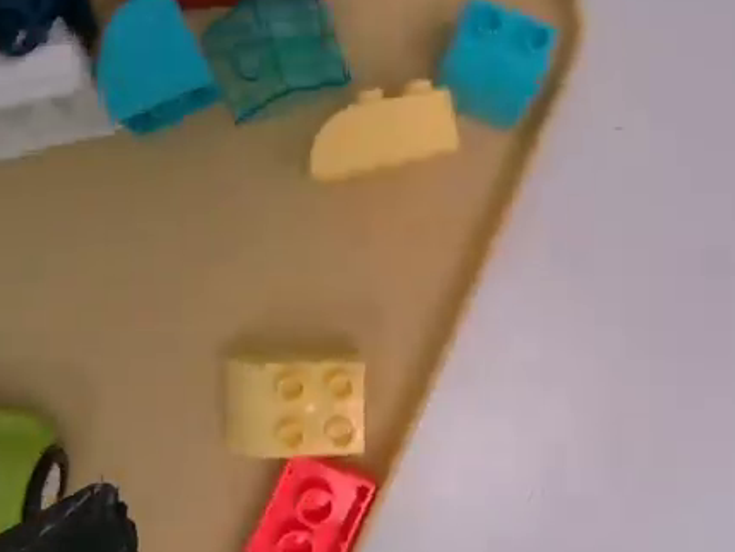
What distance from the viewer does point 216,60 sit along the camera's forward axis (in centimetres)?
22.8

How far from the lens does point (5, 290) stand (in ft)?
0.780

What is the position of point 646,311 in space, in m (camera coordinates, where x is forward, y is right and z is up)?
(0.255, 0.111, -0.014)

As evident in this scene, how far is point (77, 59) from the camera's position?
0.196 m

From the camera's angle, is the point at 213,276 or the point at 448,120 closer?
the point at 448,120

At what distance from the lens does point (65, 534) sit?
0.274 feet

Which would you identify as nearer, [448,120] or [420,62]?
[448,120]

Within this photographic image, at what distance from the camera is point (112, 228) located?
23.9 cm

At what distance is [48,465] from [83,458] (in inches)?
0.66

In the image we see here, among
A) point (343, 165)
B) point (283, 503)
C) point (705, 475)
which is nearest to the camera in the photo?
point (343, 165)

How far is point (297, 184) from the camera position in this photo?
242 mm

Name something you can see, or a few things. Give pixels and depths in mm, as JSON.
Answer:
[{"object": "tan tray", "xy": [72, 294], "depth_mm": 239}]

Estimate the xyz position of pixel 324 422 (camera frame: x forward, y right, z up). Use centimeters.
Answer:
(22.9, -1.4, -4.9)

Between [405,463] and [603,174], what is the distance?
0.441ft

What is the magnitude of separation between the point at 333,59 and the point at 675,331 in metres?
0.167

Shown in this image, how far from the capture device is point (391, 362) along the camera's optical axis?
0.814 feet

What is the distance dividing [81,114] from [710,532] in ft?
0.935

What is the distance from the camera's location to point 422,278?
247 millimetres
